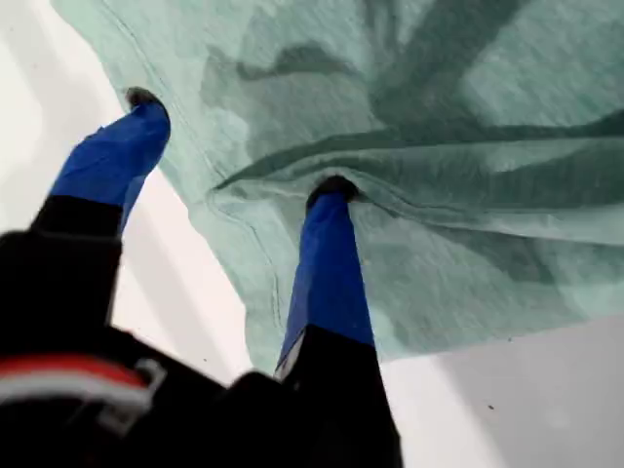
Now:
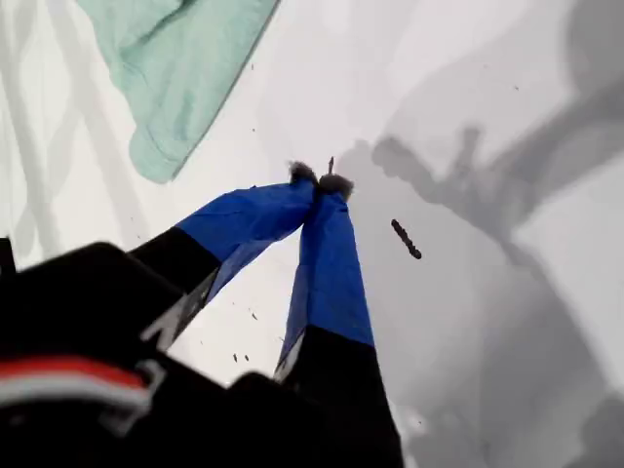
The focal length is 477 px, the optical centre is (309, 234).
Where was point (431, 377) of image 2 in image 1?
out of view
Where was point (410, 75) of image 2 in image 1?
out of view
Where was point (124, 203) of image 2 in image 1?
[215, 334]
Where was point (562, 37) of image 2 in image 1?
out of view
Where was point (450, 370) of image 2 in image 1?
out of view
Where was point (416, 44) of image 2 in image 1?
out of view
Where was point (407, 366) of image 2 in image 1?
out of view
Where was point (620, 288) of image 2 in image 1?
out of view
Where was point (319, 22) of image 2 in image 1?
out of view
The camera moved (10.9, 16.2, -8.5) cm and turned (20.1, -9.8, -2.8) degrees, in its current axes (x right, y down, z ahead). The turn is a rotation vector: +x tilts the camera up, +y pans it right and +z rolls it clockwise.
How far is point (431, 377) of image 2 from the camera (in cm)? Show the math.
Same point in image 1: out of view, so can't triangulate
Depth by eye: about 16.0 cm
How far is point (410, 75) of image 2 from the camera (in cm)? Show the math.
Same point in image 1: out of view, so can't triangulate
Depth by eye: about 14.9 cm
